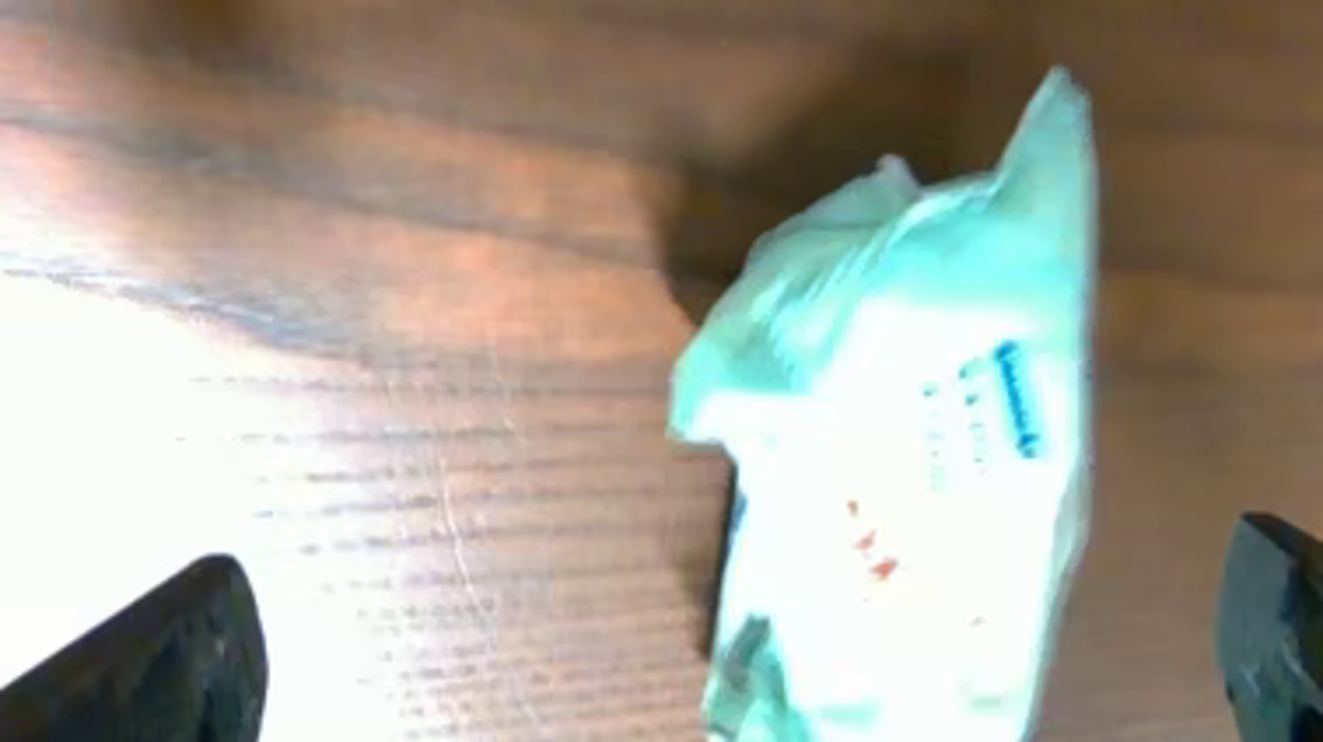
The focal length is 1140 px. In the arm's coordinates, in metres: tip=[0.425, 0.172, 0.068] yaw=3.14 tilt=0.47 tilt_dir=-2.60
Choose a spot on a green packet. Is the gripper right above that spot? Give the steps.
Green packet: at (887, 362)
Where the gripper would land: (504, 375)
Error right in the image ≈ 0.045 m
Error up in the image ≈ 0.005 m
Image right, in the arm's axes = (cos(yaw), sin(yaw)) = (cos(3.14), sin(3.14)) = (-1.000, 0.002)
Image up, in the arm's axes = (-sin(yaw), cos(yaw)) = (-0.002, -1.000)
Move = error right · image right + error up · image up = 0.045 · (-1.000, 0.002) + 0.005 · (-0.002, -1.000) = (-0.045, -0.005) m
New position = tip + move = (0.425, 0.172) + (-0.045, -0.005) = (0.380, 0.167) m
Length of the move = √((-0.045)² + (-0.005)²) = 0.045 m
Lined up (within 0.02 m)? 0.045 ≥ 0.02, so no
